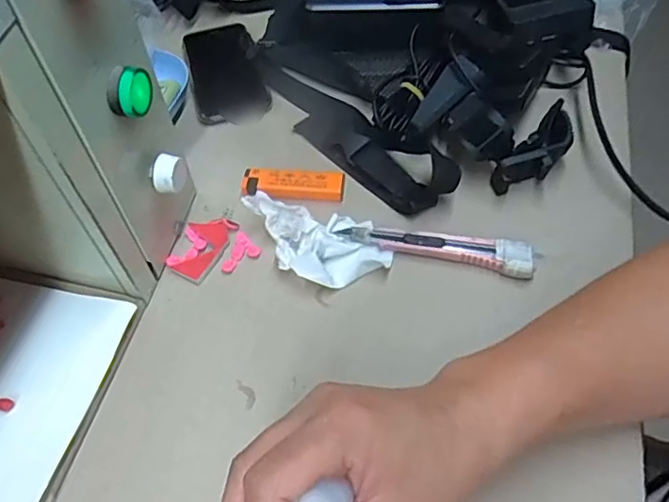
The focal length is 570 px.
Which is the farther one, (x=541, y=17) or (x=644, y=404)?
(x=541, y=17)

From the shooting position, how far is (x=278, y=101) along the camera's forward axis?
0.523m

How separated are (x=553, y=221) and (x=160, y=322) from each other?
29.2cm

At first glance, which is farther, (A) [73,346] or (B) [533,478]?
(A) [73,346]

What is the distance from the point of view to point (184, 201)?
17.46 inches

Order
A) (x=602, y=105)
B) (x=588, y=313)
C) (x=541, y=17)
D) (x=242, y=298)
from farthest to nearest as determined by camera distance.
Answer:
1. (x=602, y=105)
2. (x=541, y=17)
3. (x=242, y=298)
4. (x=588, y=313)

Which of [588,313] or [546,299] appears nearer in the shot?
[588,313]

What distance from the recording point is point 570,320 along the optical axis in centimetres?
32.0

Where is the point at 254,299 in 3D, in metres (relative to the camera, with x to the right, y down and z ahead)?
(-0.057, 0.034, 0.405)

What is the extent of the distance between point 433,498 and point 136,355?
0.708ft

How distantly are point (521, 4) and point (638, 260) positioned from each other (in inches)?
10.51

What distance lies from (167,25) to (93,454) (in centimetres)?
47.1

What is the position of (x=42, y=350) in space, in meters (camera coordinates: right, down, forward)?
(-0.191, 0.065, 0.366)

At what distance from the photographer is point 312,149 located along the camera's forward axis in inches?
19.15

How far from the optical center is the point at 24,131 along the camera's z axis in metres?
0.264

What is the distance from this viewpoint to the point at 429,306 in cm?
40.5

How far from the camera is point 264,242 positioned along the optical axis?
429 millimetres

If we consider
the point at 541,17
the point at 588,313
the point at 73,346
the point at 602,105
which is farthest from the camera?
the point at 602,105

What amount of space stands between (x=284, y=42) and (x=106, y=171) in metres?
0.281

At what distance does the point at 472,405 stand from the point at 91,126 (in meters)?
0.244

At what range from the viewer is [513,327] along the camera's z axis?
0.397 metres

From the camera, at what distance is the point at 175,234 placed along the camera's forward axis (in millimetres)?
431

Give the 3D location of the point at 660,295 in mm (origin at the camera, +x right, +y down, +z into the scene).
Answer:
(176, 23, 324)
